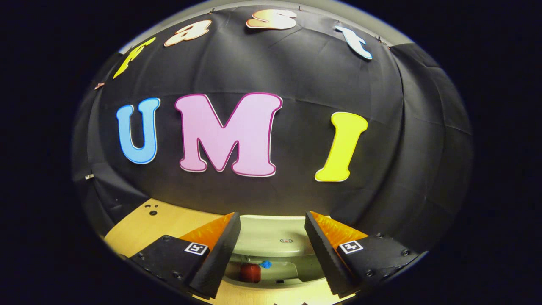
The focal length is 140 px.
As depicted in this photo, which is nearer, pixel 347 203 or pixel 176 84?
pixel 176 84

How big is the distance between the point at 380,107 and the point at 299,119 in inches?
14.78

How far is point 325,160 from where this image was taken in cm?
45.6

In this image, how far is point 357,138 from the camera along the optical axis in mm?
424

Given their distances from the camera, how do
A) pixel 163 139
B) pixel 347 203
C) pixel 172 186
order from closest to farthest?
1. pixel 163 139
2. pixel 172 186
3. pixel 347 203

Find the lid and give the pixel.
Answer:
(273, 235)

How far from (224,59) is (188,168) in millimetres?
455

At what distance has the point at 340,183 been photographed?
503mm

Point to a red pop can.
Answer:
(250, 272)

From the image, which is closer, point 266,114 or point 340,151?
point 266,114

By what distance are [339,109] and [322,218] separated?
0.40 m

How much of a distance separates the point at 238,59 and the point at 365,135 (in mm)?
540

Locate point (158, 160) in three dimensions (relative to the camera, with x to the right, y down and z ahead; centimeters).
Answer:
(-46.4, 1.6, 41.8)

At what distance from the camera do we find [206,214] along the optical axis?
0.62 meters

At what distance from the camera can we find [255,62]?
1.055 ft

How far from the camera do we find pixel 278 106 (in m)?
0.37

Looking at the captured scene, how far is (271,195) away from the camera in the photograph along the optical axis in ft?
1.67

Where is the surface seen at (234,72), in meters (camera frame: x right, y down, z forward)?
(-0.111, -0.294, 0.330)

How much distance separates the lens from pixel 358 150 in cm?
44.5
